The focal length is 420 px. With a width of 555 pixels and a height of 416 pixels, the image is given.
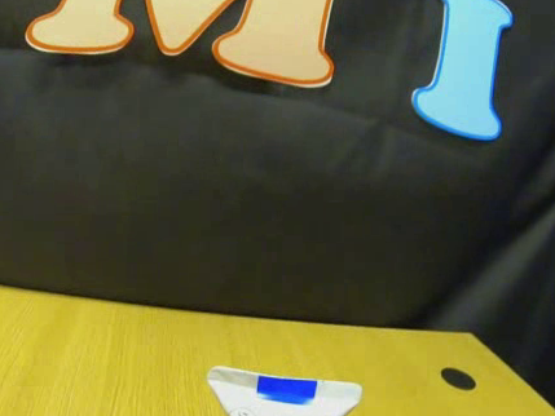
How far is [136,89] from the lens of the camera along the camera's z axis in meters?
0.42

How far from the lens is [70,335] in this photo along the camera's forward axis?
39.8 centimetres

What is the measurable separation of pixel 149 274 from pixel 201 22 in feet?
1.14

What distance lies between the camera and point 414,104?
508 millimetres

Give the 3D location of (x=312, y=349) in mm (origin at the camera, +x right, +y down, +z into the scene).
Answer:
(45, 205, 502)

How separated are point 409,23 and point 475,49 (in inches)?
4.45

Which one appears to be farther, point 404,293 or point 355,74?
point 404,293

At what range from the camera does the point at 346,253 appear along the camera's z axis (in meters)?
0.55

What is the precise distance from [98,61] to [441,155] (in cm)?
44.8

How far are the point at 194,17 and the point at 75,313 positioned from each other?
41.4cm

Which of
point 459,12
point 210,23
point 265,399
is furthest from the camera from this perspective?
point 459,12

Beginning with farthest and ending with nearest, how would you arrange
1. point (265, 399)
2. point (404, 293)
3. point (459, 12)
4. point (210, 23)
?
point (404, 293) > point (459, 12) > point (210, 23) > point (265, 399)

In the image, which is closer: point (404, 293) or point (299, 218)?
point (299, 218)

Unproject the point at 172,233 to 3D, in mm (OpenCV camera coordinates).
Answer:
(-124, 31, 481)

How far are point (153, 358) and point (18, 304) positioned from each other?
0.19 meters

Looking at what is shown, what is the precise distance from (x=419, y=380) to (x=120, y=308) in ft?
1.33

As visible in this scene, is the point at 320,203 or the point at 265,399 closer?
the point at 265,399

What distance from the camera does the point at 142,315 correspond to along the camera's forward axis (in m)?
0.48

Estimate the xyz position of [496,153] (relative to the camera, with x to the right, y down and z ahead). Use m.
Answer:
(0.326, -0.107, 0.563)

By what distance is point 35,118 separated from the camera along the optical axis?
39.7 cm

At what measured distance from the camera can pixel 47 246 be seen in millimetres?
445

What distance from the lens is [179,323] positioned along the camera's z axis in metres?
0.49

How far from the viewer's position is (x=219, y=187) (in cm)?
47.8
